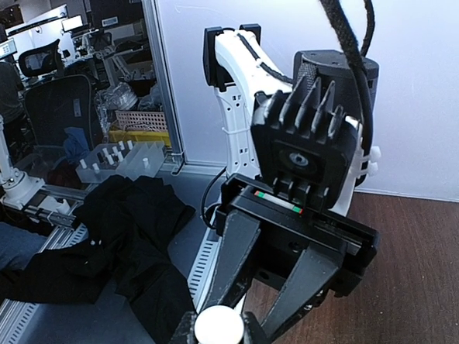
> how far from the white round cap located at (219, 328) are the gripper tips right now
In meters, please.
0.019 meters
